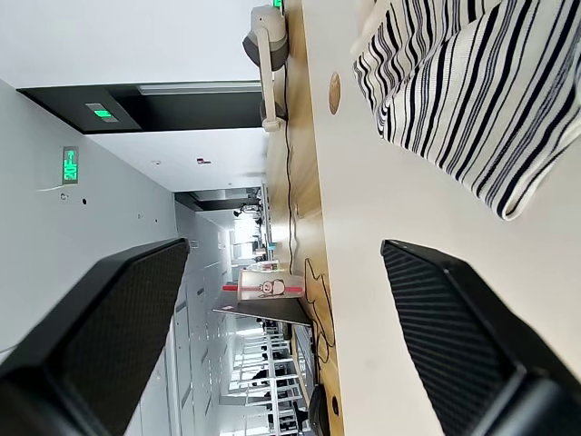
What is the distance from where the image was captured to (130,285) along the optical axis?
0.065 meters

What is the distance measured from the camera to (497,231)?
0.465ft

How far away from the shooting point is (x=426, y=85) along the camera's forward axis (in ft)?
0.555

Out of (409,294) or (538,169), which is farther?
(538,169)

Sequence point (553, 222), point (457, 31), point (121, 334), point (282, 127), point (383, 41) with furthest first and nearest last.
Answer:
point (282, 127) → point (383, 41) → point (457, 31) → point (553, 222) → point (121, 334)

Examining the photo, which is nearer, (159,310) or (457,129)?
(159,310)

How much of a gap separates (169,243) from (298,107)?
607 mm

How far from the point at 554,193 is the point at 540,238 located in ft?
0.066

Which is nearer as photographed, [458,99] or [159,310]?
[159,310]

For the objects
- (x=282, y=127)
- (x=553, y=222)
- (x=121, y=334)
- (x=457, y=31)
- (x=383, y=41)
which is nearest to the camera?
(x=121, y=334)

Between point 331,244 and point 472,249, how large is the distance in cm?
26.8

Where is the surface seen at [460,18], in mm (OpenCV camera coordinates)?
(93, -117, 149)

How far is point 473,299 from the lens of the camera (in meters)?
0.058

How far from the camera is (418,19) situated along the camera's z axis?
0.179 meters

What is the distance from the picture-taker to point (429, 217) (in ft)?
0.634

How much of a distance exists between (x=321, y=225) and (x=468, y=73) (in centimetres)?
36.3

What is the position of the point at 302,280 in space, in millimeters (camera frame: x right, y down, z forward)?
(30, 125, 716)

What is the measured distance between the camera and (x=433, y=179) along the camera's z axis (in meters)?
0.185

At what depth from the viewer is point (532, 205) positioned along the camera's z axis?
12.2 cm

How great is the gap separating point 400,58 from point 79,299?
23.7 centimetres

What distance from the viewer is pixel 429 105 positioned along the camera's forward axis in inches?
6.77

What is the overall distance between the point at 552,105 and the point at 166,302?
161 mm

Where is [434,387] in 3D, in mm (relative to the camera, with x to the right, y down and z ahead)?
(37, 40, 70)
